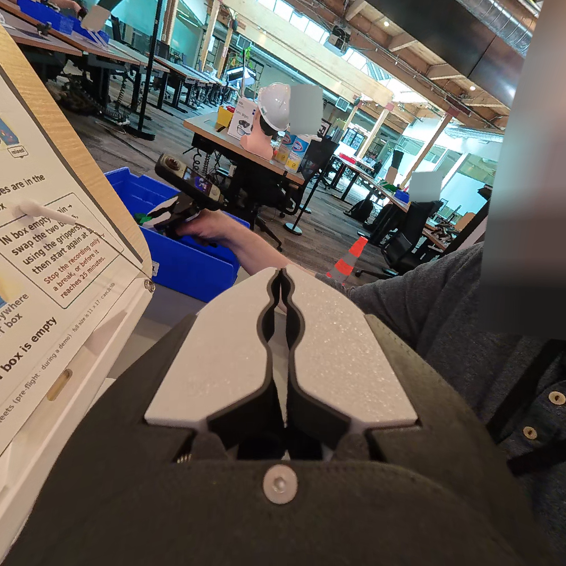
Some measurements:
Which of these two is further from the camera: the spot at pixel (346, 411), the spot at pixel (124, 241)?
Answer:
The spot at pixel (124, 241)
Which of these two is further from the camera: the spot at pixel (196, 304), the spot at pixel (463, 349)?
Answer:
The spot at pixel (196, 304)
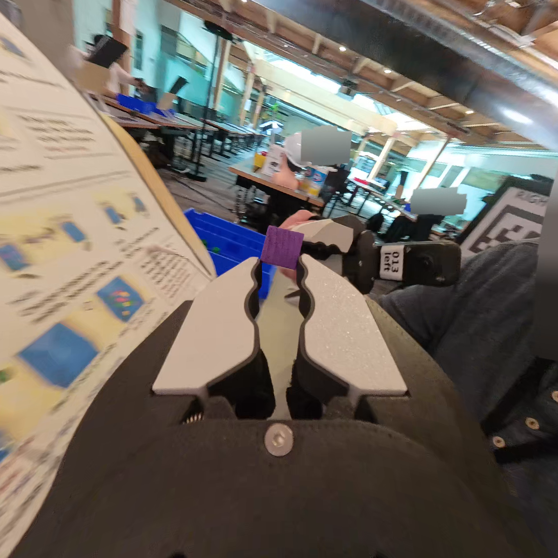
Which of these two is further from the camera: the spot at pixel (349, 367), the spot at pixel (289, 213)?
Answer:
The spot at pixel (289, 213)
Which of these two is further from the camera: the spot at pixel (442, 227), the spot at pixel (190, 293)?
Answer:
The spot at pixel (442, 227)
